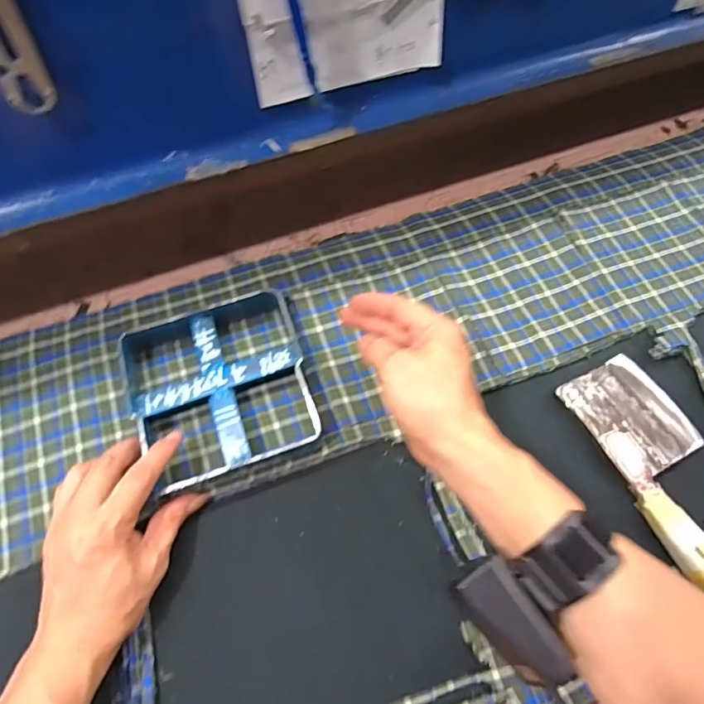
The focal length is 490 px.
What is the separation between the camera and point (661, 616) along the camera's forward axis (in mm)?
250

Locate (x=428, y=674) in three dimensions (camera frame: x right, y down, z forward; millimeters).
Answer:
(54, 229, 346)

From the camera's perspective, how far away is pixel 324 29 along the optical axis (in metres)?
0.363

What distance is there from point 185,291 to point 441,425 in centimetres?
31.1

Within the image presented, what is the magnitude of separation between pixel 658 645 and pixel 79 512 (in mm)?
358

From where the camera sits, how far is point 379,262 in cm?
49.7

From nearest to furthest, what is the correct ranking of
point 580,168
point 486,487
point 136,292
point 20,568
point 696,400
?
1. point 486,487
2. point 20,568
3. point 696,400
4. point 136,292
5. point 580,168

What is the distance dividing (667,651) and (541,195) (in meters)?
0.444

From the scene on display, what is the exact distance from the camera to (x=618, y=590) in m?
0.259

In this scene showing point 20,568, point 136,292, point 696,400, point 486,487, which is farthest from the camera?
point 136,292

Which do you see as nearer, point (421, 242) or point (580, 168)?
point (421, 242)

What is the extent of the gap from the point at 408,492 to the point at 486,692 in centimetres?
14.3

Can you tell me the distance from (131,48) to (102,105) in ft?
0.176

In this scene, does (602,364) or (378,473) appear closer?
(378,473)

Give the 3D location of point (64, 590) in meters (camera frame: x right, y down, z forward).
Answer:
(-0.188, 0.156, 0.319)

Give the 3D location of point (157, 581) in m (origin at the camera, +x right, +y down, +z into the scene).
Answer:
(-0.138, 0.163, 0.345)

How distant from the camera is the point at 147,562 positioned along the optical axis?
0.341 meters

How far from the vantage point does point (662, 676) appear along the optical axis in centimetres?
24.0

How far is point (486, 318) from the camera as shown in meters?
0.465

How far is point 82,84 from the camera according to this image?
0.403 metres

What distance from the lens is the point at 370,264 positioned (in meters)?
0.496

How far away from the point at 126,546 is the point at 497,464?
0.253m
